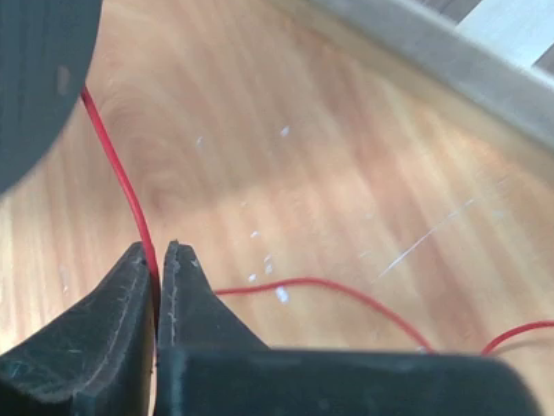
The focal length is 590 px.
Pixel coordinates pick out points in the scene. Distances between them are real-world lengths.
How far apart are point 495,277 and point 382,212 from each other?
1.75 inches

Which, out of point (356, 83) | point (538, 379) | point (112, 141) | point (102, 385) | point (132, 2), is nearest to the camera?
point (102, 385)

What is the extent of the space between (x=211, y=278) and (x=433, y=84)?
4.49 inches

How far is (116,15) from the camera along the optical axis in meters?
0.31

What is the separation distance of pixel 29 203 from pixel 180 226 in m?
0.09

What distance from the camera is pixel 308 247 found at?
0.24 metres

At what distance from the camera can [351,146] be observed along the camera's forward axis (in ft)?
0.82

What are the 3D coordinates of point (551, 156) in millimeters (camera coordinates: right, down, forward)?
(88, -17, 208)

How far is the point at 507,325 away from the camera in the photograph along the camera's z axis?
0.21 meters

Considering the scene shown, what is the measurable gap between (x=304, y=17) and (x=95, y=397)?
0.766ft

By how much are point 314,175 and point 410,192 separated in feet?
0.12

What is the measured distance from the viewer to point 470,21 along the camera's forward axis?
0.742 feet

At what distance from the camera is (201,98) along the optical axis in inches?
10.88

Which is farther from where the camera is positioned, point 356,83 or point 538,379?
point 356,83

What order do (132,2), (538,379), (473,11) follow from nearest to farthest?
(538,379)
(473,11)
(132,2)

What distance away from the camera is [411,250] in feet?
0.75

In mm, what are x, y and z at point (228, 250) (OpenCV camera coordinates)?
(-21, 17, 246)

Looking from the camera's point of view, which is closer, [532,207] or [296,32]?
[532,207]

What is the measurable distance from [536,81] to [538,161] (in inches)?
1.06

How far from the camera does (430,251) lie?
0.745ft

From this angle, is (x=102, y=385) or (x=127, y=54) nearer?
(x=102, y=385)

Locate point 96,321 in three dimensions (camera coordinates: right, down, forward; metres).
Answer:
(-0.028, 0.018, 0.090)

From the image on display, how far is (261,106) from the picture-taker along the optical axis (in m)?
0.27
